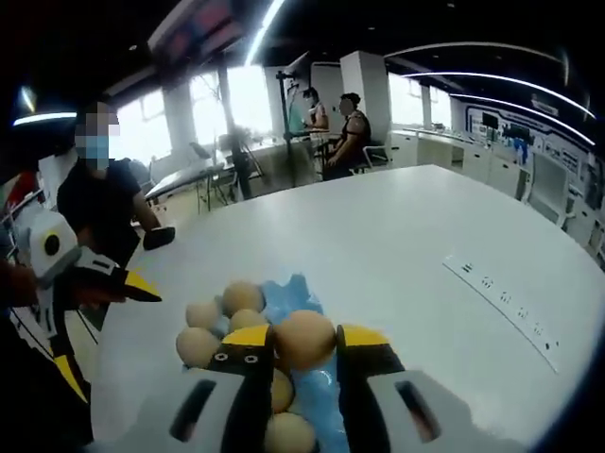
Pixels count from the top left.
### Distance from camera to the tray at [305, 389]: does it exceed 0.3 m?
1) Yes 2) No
2) No

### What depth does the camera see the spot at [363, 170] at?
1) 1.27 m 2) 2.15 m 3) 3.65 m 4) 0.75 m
2) 2.15 m

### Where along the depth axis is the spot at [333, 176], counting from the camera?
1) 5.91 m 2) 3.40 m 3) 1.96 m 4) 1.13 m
3) 1.96 m

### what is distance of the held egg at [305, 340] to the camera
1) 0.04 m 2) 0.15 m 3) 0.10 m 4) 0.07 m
3) 0.10 m

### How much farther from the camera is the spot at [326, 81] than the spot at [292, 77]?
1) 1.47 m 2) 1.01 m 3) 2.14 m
3) 2.14 m

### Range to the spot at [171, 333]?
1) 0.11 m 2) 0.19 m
2) 0.19 m

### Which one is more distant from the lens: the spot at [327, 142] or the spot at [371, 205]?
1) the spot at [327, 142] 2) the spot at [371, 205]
1) the spot at [327, 142]

